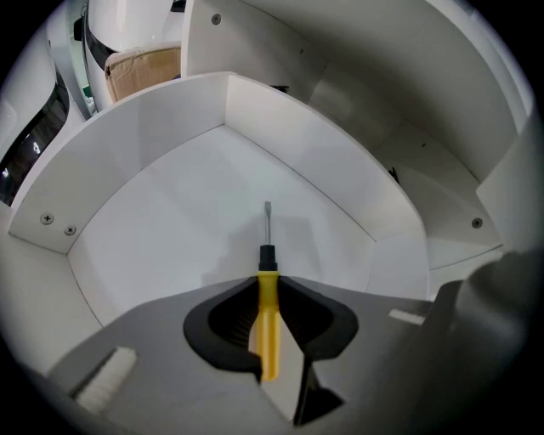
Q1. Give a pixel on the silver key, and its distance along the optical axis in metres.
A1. I can't see the silver key here.

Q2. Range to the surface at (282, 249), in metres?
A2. 0.131 meters

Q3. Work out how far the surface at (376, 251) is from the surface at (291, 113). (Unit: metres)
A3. 0.231 meters

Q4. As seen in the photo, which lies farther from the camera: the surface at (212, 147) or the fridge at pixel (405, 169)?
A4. This photo doesn't show any fridge.

